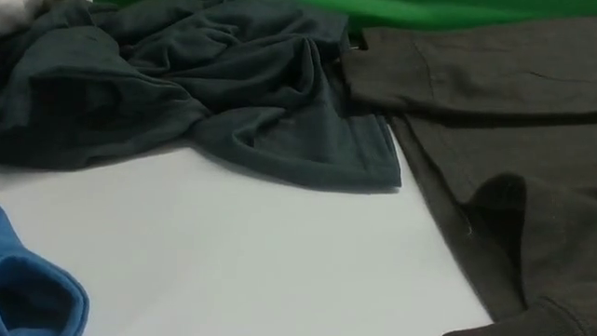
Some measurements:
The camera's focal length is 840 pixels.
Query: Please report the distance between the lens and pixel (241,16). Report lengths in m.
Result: 0.561m
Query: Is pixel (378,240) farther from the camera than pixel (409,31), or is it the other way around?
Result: Pixel (409,31)
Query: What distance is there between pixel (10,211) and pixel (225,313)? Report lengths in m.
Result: 0.160m
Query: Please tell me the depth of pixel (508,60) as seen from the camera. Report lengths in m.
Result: 0.618m
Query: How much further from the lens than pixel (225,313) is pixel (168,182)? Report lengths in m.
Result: 0.105m
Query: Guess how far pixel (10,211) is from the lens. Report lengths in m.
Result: 0.467m
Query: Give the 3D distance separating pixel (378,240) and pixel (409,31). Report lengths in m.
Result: 0.260m
